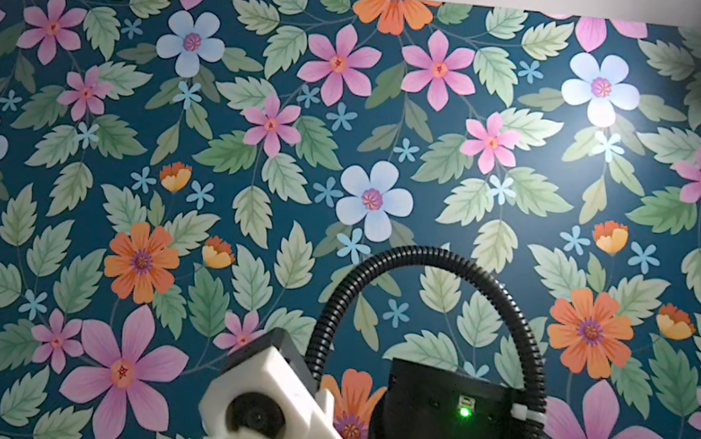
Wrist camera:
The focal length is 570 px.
Depth reading at the point at (236, 66) (centimeters)? Leave out the unit.
=> 71.0
I want to know how far the point at (112, 298) is from the camera. Measure in centimeters. Leave out the unit.
=> 63.2
Where along the depth axis is the point at (3, 156), counting from the camera (centimeters)? Leave out the unit.
=> 65.4
How far is the point at (44, 257) from the point at (3, 156) (centimeters)? Leave out the unit.
=> 13.8
Find the depth of the point at (44, 257). Measure in centimeters. Leave out the unit.
=> 63.3
please estimate depth for the point at (345, 89)
Measure in centimeters. Leave out the unit.
=> 71.5
Guess how far the point at (349, 111) is from the lens. Measure in centimeters. Leave out the unit.
=> 70.8
Tell me the distance from the viewpoint to the point at (144, 244). Measure in centimeters. Leave out the unit.
=> 64.8
